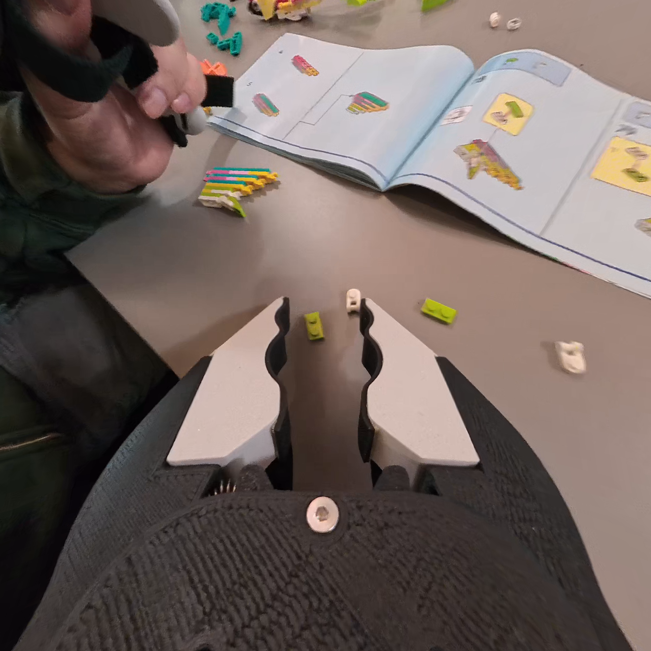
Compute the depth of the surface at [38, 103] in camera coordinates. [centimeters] Close to 13.2 cm.
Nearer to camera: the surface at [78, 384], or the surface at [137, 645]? The surface at [137, 645] is closer to the camera.
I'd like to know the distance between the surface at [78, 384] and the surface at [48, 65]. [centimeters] Estimated: 34.7 cm.
